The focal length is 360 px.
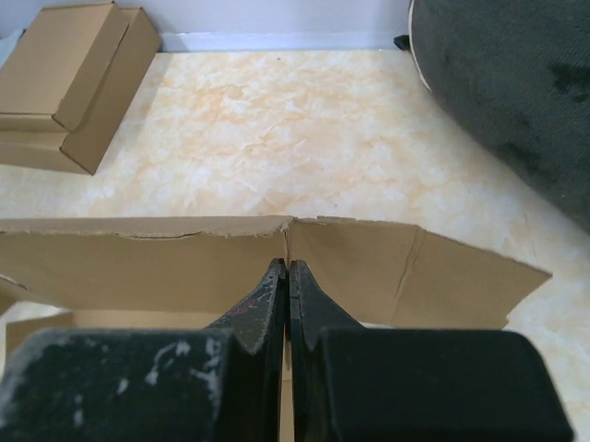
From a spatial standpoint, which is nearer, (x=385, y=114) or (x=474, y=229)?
(x=474, y=229)

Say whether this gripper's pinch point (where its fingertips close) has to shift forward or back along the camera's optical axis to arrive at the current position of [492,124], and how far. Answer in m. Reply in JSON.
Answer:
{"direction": "forward", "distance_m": 0.147}

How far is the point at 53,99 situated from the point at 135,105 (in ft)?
0.398

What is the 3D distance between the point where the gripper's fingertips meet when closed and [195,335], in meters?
0.116

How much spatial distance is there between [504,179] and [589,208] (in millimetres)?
116

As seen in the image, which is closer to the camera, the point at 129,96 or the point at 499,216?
the point at 499,216

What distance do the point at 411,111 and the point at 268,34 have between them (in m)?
0.259

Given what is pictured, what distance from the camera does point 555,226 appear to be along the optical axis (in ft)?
1.144

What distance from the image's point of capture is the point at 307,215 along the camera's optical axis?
405 millimetres

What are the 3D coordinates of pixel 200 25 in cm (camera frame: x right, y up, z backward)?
(-14.8, 31.1, -55.9)

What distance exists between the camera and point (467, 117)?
326 millimetres

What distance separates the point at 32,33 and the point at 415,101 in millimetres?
537

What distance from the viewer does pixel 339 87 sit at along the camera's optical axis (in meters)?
0.474

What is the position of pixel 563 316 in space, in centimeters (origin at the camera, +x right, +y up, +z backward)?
(23.8, -8.2, -31.6)

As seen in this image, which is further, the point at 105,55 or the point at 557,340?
the point at 105,55

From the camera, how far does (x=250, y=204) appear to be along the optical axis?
0.424 metres

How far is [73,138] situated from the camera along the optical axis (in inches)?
17.95

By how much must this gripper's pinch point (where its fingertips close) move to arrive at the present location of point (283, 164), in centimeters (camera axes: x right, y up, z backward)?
(-1.0, 9.3, -29.2)

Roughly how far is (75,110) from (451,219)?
1.527 feet

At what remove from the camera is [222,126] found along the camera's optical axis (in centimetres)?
48.5

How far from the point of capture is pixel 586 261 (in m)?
0.331

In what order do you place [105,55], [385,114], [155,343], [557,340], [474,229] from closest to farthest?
[155,343] → [557,340] → [474,229] → [385,114] → [105,55]

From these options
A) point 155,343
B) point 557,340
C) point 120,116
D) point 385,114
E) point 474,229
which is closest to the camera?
point 155,343

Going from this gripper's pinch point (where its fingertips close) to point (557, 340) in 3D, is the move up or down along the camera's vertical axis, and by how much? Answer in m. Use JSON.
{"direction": "down", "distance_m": 0.081}

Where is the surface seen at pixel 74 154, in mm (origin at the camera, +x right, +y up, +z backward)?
(-284, 90, -460)

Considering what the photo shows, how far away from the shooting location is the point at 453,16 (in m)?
0.283

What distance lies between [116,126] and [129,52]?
11.2cm
